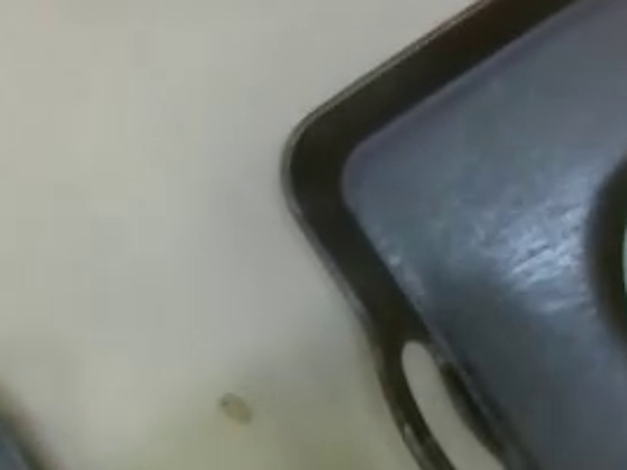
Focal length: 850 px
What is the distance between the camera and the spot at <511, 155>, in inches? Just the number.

14.5

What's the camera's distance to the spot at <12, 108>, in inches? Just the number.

14.4

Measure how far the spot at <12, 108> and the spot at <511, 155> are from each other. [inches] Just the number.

8.8

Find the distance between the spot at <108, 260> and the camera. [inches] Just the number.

14.5

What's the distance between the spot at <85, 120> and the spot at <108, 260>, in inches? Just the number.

2.5

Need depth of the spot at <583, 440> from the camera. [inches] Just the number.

14.5

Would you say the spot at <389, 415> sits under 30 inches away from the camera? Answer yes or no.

yes

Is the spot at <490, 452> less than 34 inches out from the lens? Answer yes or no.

yes

